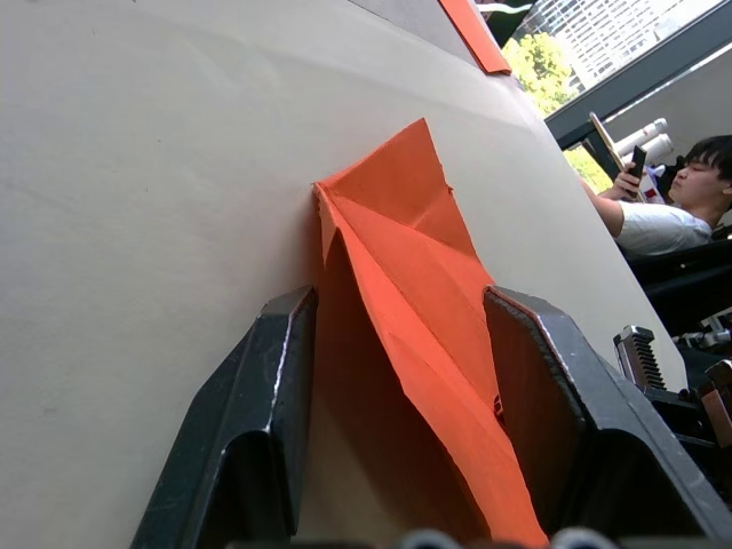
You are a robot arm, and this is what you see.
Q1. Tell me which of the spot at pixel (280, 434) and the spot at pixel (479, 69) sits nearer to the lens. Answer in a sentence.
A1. Between the spot at pixel (280, 434) and the spot at pixel (479, 69), the one that comes first in depth is the spot at pixel (280, 434).

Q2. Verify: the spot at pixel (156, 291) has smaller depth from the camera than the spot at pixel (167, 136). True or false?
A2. True.

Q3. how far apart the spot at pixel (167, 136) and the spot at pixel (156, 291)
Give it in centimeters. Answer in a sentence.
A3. From the spot at pixel (167, 136) to the spot at pixel (156, 291) it is 4.3 centimeters.

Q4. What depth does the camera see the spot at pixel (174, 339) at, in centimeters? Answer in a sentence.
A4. From the viewpoint of this photo, the spot at pixel (174, 339) is 9.0 centimeters away.

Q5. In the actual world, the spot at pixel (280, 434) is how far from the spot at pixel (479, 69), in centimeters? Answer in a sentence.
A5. The distance of the spot at pixel (280, 434) from the spot at pixel (479, 69) is about 44.3 centimeters.

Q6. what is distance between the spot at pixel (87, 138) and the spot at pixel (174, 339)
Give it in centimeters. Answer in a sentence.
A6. The real-world distance between the spot at pixel (87, 138) and the spot at pixel (174, 339) is approximately 4.7 centimeters.

